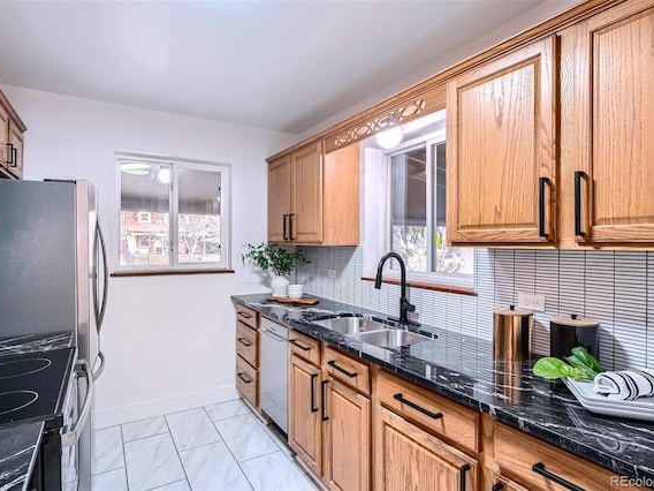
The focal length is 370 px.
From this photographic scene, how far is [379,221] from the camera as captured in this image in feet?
9.42

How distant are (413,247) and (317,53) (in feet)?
4.53

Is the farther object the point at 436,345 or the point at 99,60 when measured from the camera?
the point at 99,60

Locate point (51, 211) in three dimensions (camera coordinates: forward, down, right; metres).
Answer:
(1.86, -0.17, -1.42)

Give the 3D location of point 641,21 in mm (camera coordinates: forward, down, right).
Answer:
(1100, -650, 912)

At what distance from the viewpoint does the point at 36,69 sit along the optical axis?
7.39 ft

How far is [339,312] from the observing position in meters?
2.57

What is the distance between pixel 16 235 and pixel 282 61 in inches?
66.7

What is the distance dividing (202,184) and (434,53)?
2.15 m

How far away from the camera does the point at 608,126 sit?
1.17m

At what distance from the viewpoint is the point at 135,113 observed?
2.90m

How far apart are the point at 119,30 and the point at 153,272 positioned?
1.76 m

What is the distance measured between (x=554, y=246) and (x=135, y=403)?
3.08 meters

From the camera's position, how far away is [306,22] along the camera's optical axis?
5.91 ft

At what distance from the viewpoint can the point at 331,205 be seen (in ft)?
8.87

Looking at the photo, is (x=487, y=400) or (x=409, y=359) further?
(x=409, y=359)

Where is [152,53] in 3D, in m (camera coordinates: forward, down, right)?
(2.07, -1.09, -0.99)

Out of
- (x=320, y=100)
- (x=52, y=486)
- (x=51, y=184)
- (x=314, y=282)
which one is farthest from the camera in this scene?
(x=314, y=282)

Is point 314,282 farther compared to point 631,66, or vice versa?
point 314,282

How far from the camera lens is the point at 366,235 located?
282cm

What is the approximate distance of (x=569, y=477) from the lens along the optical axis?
3.19 feet

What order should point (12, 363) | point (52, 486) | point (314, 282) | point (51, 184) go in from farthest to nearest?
point (314, 282) > point (51, 184) > point (12, 363) > point (52, 486)

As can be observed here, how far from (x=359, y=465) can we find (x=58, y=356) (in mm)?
1442
